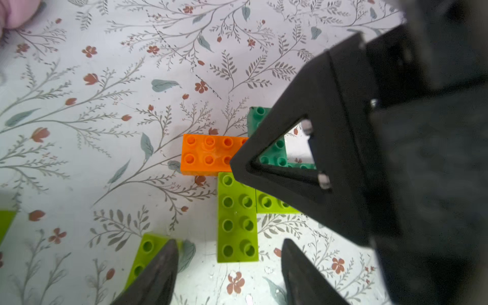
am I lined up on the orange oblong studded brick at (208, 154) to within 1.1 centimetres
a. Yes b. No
b.
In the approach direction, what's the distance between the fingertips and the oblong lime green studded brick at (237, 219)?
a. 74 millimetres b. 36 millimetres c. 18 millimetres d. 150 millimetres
b.
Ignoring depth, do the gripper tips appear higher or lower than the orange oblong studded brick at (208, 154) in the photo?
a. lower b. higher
a.
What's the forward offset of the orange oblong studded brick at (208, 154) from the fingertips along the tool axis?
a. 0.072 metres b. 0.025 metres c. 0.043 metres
a.
